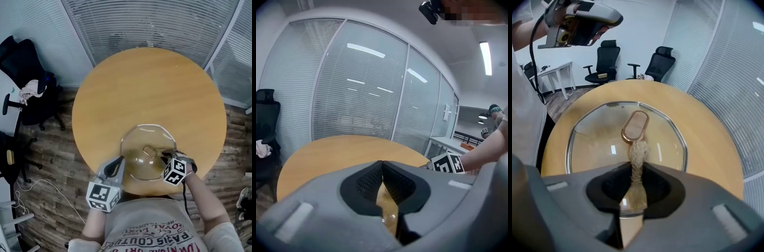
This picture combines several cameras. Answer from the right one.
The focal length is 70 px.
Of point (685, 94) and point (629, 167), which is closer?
point (629, 167)

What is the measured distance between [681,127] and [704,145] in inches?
4.53

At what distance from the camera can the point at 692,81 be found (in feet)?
2.216

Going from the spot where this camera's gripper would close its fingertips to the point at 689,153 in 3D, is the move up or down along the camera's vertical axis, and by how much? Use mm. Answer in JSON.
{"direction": "down", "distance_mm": 28}

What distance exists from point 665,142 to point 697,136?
163 mm

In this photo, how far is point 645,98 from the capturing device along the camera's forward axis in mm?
324

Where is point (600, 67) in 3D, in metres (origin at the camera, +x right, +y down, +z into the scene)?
(-0.820, -1.282, 1.267)

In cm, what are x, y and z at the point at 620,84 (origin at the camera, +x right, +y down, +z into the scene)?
(-9.5, -23.6, 37.9)

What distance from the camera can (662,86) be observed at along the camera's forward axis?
0.504m

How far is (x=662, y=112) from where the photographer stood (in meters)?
0.283

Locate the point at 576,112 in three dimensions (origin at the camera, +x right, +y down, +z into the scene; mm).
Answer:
(-200, -45, 199)

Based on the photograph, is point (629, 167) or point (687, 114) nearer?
point (629, 167)

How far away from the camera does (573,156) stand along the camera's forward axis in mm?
123

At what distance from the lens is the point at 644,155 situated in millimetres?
100

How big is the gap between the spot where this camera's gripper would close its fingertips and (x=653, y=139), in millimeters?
98

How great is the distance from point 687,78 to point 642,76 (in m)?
0.780

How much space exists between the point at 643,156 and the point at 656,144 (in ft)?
0.310

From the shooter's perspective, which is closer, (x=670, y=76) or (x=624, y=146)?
(x=624, y=146)

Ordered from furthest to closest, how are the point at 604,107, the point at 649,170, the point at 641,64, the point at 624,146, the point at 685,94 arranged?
the point at 641,64, the point at 685,94, the point at 604,107, the point at 624,146, the point at 649,170

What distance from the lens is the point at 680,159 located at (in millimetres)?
168

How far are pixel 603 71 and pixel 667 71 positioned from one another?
1330 mm

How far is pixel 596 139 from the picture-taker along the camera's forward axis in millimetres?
160

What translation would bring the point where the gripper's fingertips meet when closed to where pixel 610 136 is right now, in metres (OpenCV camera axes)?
(-0.061, -0.027, 0.067)

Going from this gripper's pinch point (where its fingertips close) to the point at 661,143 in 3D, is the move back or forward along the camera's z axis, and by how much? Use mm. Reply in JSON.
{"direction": "forward", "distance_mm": 83}

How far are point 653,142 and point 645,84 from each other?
15.90 inches

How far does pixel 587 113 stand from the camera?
194mm

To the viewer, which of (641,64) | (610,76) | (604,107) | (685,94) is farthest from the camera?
(641,64)
